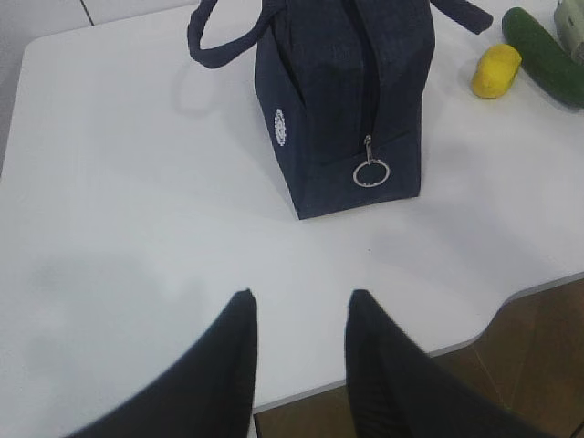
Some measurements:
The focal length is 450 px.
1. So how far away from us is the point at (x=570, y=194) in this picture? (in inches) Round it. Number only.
16
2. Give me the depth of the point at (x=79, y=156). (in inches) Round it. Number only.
19
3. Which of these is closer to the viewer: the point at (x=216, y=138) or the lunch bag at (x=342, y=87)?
lunch bag at (x=342, y=87)
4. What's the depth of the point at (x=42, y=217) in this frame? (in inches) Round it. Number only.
18
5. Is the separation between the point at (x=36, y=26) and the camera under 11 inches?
no
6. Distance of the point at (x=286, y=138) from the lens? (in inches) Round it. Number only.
15
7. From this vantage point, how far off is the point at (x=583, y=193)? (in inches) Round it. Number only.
16
